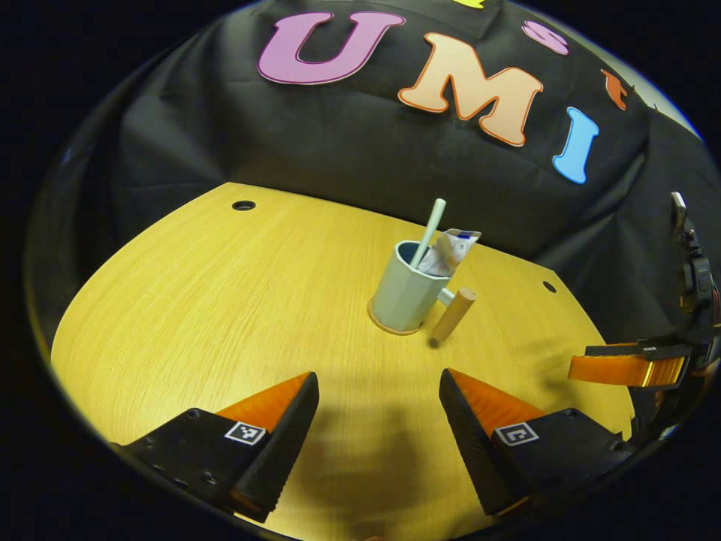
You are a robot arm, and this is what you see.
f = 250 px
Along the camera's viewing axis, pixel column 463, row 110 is 0.400 metres out.
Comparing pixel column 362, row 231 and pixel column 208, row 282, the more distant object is pixel column 362, row 231.
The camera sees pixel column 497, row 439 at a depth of 0.058 metres.
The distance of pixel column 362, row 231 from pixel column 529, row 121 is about 0.558 metres.
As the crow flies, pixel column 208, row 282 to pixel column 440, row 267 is 0.300 metres.
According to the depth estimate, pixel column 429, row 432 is 0.192 metres from the camera.
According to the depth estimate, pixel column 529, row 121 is 0.381 metres from the camera.
